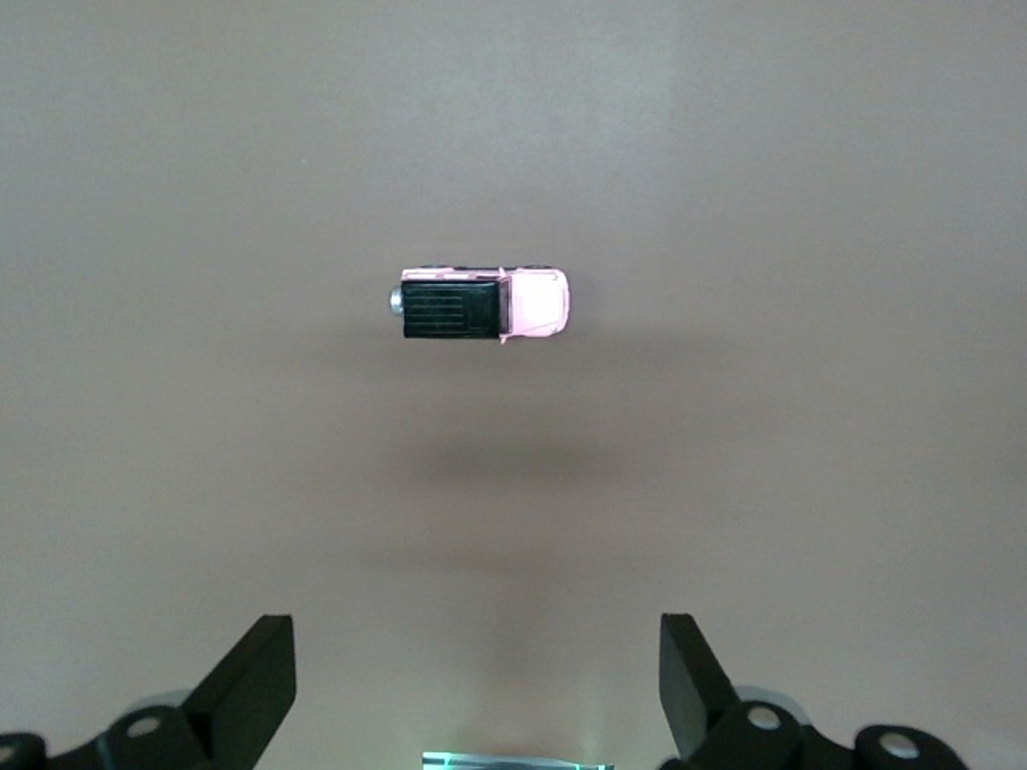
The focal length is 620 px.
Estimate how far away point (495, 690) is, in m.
0.60
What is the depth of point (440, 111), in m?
0.45
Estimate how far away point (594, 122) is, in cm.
45.3
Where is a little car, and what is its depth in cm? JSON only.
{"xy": [443, 303], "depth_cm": 44.5}
